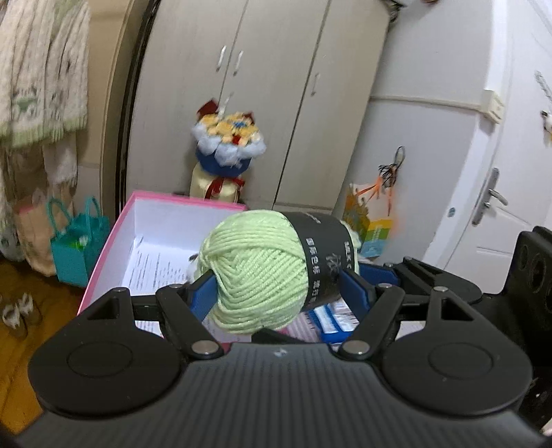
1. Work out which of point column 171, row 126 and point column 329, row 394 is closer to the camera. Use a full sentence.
Checking point column 171, row 126 against point column 329, row 394, the one with less depth is point column 329, row 394.
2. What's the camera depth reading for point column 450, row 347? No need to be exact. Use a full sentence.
Point column 450, row 347 appears at a camera distance of 50 mm.
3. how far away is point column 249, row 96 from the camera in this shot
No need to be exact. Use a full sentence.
In camera coordinates, point column 249, row 96 has a depth of 1000 mm.
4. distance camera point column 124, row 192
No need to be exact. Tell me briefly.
Point column 124, row 192 is at a depth of 1058 mm.
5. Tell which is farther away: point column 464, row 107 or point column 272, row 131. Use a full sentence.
Between point column 464, row 107 and point column 272, row 131, the object deeper in the scene is point column 272, row 131.
